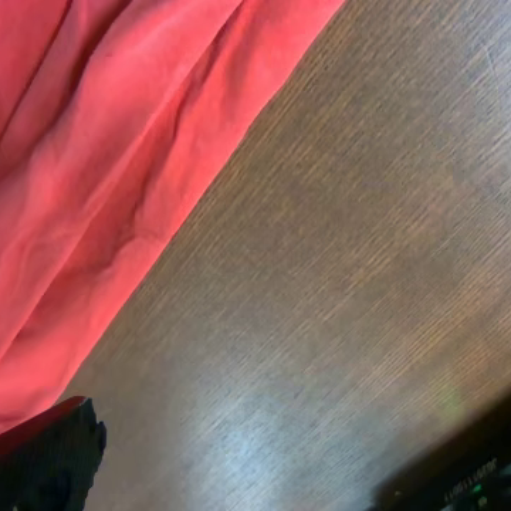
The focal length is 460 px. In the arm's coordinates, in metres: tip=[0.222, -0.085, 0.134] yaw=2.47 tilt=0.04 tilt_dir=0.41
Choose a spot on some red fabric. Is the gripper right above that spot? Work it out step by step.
Red fabric: at (58, 112)
Going straight down, the gripper lands at: (319, 193)
Gap right in the picture ≈ -0.109 m
Gap up in the picture ≈ 0.041 m
Picture right, in the arm's axes = (cos(yaw), sin(yaw)) = (cos(2.47), sin(2.47)) = (-0.783, 0.622)
Picture up, in the arm's axes = (-sin(yaw), cos(yaw)) = (-0.622, -0.783)
Move = gap right * picture right + gap up * picture up = -0.109 * (-0.783, 0.622) + 0.041 * (-0.622, -0.783) = (0.060, -0.100) m
New position = tip + move = (0.222, -0.085) + (0.060, -0.100) = (0.282, -0.185) m
Length of the move = sqrt(0.060^2 + (-0.100)^2) = 0.117 m
Lined up (within 0.02 m)? 0.117 >= 0.02, so no
